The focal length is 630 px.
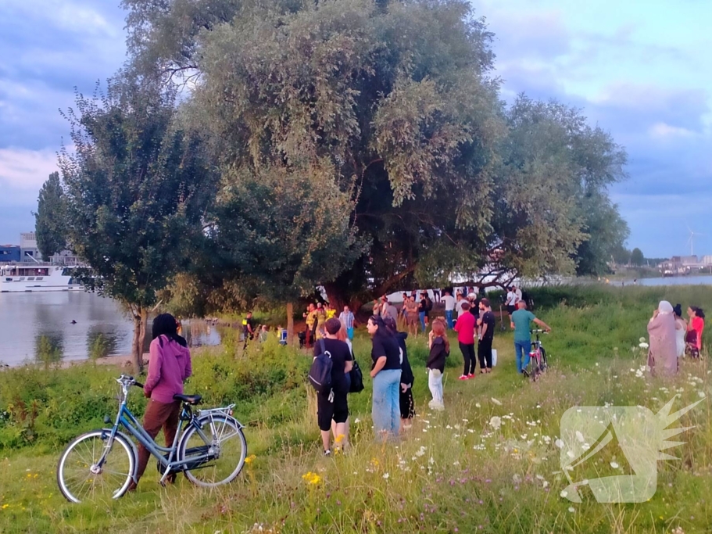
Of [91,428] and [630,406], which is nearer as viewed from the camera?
[630,406]

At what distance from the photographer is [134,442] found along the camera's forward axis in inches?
244

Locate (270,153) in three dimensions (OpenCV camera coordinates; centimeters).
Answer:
(-267, -355, 1969)

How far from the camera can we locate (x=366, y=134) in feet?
66.4

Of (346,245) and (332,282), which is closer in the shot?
(346,245)

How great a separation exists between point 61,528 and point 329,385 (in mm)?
3033

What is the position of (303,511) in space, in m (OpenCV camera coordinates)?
(-0.39, 1.80, 4.64)

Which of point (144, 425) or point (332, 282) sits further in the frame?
point (332, 282)

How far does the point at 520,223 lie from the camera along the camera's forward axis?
76.6 ft

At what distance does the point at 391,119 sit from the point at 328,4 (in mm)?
3950

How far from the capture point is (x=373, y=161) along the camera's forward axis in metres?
20.5

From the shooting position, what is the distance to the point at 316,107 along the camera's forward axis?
18.5 metres

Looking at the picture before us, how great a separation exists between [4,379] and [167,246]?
4.55 m

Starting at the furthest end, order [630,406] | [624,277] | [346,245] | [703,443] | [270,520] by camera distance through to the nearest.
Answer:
[624,277]
[346,245]
[630,406]
[703,443]
[270,520]

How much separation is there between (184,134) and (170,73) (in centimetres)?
892

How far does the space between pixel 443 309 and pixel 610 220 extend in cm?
899

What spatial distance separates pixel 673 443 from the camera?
18.3ft

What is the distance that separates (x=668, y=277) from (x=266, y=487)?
89.4ft

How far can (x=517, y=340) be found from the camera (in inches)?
516

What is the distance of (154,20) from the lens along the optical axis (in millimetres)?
22672

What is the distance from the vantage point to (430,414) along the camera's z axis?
24.8 ft

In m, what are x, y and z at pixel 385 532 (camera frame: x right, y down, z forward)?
(0.20, 1.79, 4.26)

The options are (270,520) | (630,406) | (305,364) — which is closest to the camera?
(270,520)
